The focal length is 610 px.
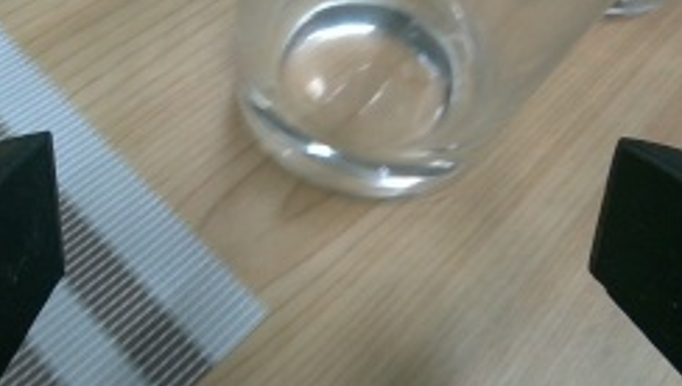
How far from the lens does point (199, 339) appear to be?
12.0 centimetres

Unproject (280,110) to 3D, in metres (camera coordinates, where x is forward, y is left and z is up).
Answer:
(0.139, 0.014, 0.019)

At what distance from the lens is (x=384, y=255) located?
0.14 meters

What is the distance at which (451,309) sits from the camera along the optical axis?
0.439 ft

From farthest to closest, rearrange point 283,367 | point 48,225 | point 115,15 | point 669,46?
point 669,46 → point 115,15 → point 283,367 → point 48,225

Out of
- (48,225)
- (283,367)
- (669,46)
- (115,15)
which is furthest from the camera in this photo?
(669,46)

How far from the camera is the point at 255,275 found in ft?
0.42

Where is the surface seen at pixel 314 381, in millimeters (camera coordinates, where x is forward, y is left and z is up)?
(121, 6, -36)

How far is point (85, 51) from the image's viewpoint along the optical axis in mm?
145

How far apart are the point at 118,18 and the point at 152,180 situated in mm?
50

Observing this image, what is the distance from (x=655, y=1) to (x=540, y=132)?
6.5 cm

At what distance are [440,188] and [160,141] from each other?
0.07 m

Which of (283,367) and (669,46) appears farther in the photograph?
(669,46)

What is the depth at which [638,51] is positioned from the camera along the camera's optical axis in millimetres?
181

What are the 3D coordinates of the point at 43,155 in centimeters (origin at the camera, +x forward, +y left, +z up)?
(8.4, 4.3, 0.5)

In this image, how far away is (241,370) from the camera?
0.12 m

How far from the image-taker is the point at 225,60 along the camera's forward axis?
0.15m

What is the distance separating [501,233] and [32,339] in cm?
10.2

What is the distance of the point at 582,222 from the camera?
15.0 centimetres

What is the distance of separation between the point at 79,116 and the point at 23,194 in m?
0.06

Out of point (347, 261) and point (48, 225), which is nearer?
point (48, 225)
